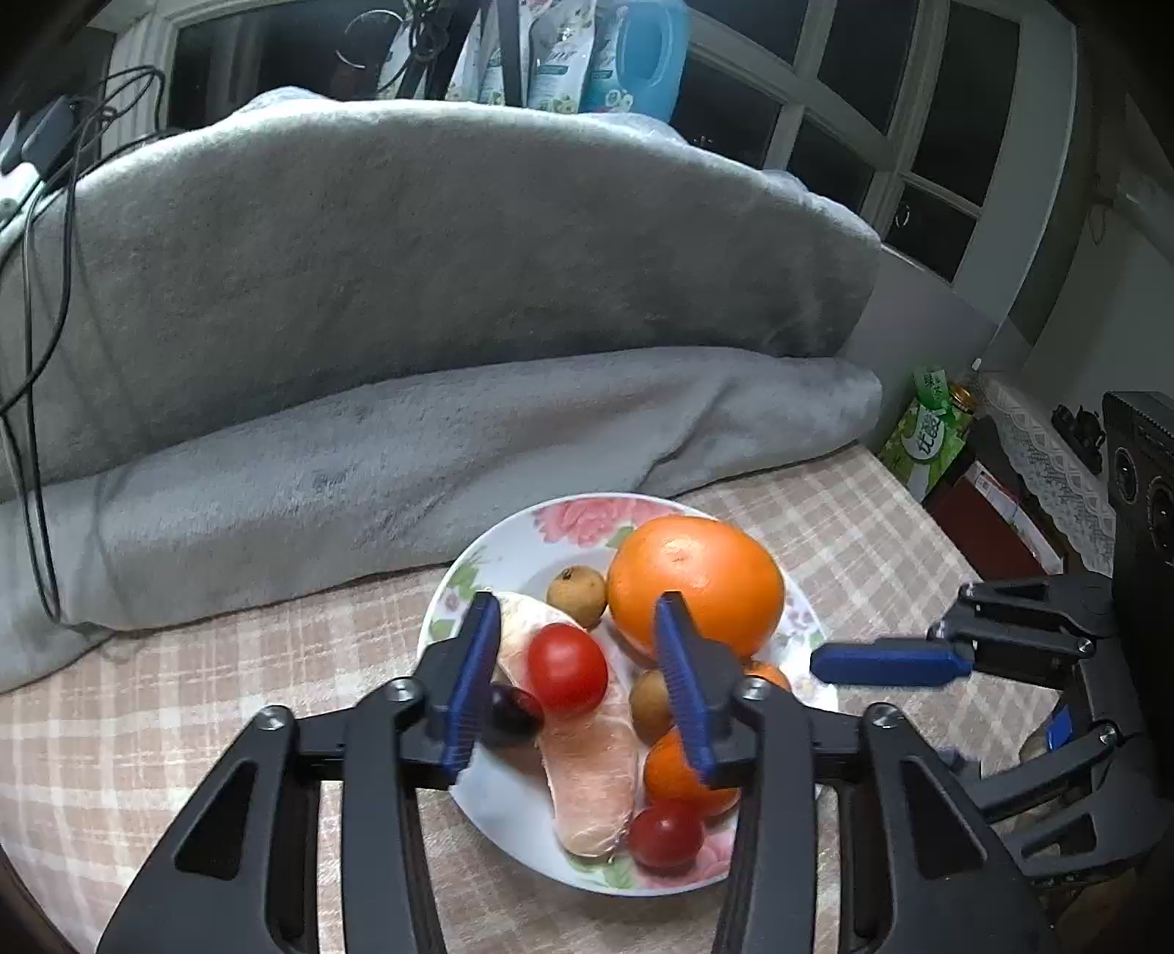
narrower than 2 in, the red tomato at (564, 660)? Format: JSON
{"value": true}
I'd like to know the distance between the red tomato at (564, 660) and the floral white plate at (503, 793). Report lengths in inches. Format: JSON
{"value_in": 2.1}
